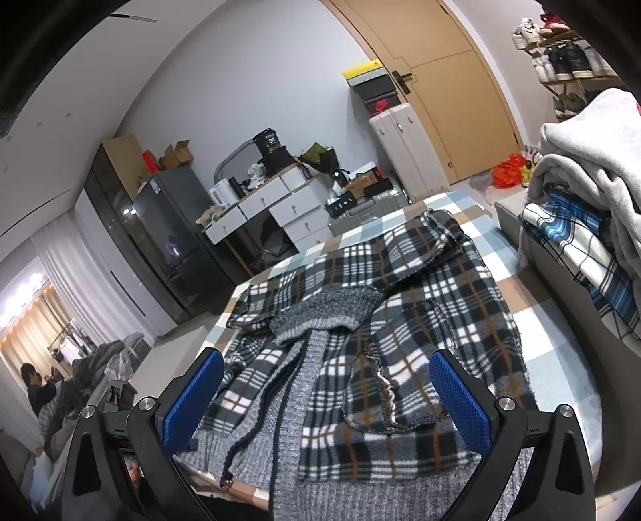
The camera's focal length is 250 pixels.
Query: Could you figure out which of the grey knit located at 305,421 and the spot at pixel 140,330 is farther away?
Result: the spot at pixel 140,330
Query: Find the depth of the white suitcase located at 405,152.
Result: 49.5 inches
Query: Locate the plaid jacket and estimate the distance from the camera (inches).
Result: 405,321, 11.0 inches
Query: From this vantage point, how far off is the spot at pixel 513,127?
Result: 51.2 inches
